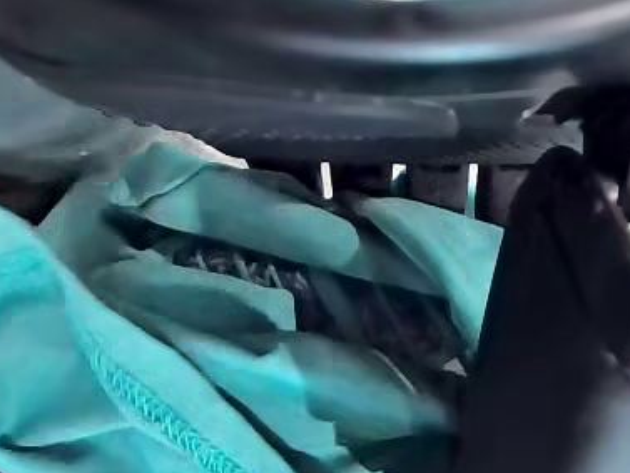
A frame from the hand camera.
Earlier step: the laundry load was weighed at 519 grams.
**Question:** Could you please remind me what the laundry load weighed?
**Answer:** 519 grams

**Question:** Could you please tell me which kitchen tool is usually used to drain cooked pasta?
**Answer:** A colander

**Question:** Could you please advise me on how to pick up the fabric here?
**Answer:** Please grip a raised fold gently and lift slowly so that it doesn't snag.

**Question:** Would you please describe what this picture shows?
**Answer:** It shows a close-up of crumpled teal fabric with visible stitching, beneath a dark, glossy curved surface and beside a dark shape on the right.

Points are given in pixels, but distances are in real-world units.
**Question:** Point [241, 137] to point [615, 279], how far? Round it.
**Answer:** 5 cm

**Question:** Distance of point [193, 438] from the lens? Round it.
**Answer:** 9 cm

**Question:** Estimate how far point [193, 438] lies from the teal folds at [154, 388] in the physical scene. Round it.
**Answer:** 1 cm

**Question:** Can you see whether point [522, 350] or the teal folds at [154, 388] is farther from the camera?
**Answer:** the teal folds at [154, 388]

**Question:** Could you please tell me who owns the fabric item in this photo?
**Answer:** I'm sorry, but the photo doesn't show who owns it.

